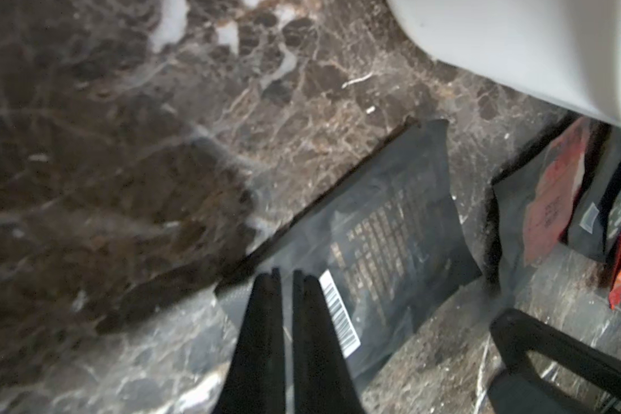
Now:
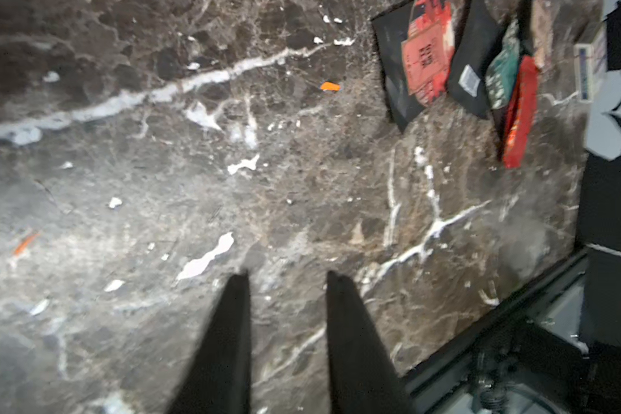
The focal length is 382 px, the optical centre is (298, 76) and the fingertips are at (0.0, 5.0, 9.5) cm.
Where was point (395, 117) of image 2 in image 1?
[500, 291]
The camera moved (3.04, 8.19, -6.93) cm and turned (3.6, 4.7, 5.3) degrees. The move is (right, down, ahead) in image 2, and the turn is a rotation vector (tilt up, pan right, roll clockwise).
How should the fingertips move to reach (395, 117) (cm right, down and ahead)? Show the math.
Same point in image 1: (500, 291)
Lens distortion: small
Without the rotation = (500, 291) rotated by (-3.6, -4.7, -5.3) degrees = (488, 296)
Parallax in y = 296 - 117 = 179 px
Pixels from centre = 296 - 76 = 220 px
Depth = (focal length × move down - pixels from centre × move ahead) / parallax = (382 × 8.19 - 220 × (-6.93)) / 179 = (3128.58 - (-1524.6)) / 179 = 4653.18 / 179 = 26.0 cm
Right of the camera ≈ 6.6 cm
Down from the camera ≈ 2.6 cm
Offset = (right, down, depth) - fingertips = (6.6, 2.6, 26.0) - (0.0, 5.0, 9.5) = (6.6, -2.4, 16.5) cm
Between the fingers? no
